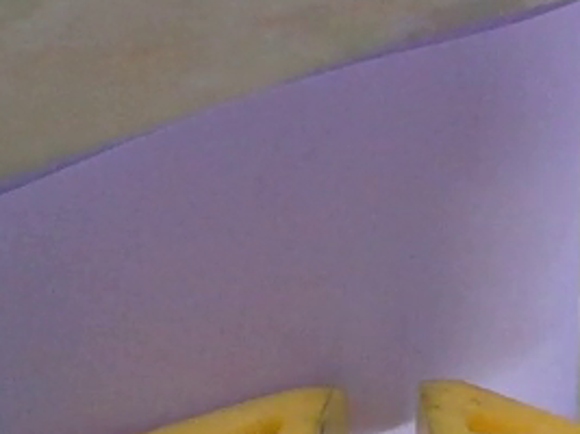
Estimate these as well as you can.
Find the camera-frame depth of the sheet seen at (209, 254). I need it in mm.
~79 millimeters.
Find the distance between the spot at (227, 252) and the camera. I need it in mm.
~80 millimeters.
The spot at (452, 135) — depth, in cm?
~8.8 centimeters.
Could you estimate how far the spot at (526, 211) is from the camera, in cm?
~9.8 centimeters.
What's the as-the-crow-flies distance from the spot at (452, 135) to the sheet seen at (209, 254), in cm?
~2.8 centimeters.
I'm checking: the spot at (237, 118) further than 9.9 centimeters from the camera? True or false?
False.
